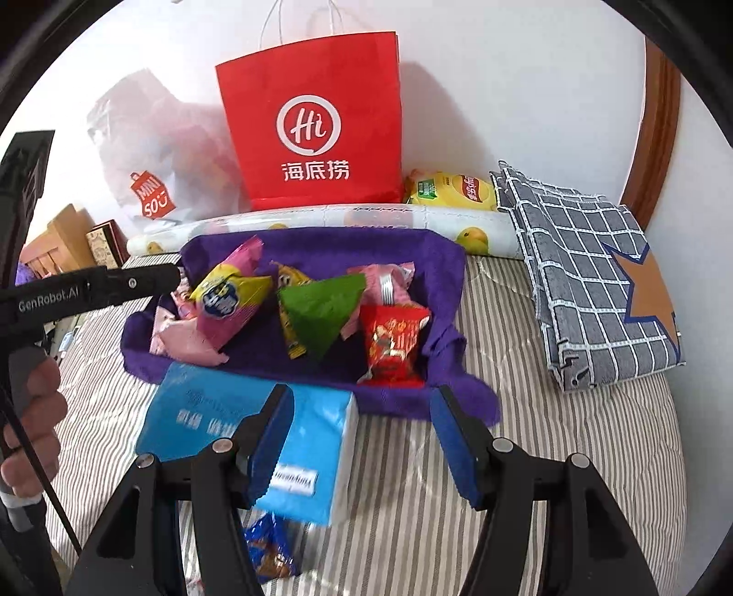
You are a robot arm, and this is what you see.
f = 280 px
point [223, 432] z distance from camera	15.1cm
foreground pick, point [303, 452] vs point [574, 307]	Point [303, 452]
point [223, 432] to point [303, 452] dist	5.4cm
